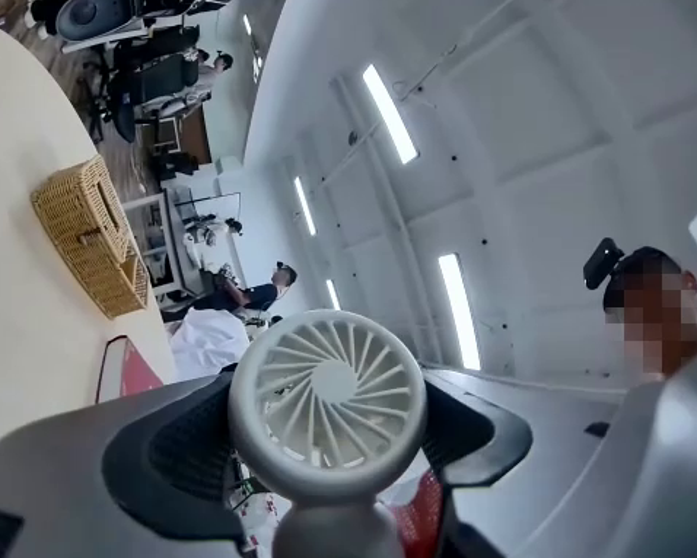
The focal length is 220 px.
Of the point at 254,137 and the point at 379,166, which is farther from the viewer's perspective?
the point at 254,137

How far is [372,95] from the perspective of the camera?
1977mm

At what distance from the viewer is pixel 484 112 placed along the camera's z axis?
1.95 metres

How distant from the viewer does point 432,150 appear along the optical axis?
264.3 centimetres

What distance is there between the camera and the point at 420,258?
10.956ft

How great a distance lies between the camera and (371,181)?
3.28m

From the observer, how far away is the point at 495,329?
265.5 centimetres

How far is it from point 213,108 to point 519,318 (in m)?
6.80

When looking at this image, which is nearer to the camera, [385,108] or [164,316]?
[164,316]

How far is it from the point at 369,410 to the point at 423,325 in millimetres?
3587

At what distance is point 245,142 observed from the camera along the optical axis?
419.3cm

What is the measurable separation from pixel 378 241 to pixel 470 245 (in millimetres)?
1535

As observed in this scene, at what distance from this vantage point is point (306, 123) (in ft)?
13.41

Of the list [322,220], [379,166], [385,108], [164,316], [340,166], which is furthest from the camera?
[322,220]

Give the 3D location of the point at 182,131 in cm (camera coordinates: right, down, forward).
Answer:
(-369.4, -334.9, 357.5)

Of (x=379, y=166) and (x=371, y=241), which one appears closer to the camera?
(x=379, y=166)

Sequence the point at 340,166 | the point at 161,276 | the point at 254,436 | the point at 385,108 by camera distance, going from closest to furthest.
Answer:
the point at 254,436 → the point at 385,108 → the point at 161,276 → the point at 340,166

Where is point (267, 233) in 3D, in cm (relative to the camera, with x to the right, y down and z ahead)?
(-188.3, -105.5, 485.3)

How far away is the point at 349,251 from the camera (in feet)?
14.92

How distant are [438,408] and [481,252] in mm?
2998

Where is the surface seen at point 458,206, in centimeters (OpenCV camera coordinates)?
(142.9, -92.0, 263.2)

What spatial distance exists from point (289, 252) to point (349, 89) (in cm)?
363.6

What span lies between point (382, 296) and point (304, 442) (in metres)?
4.05
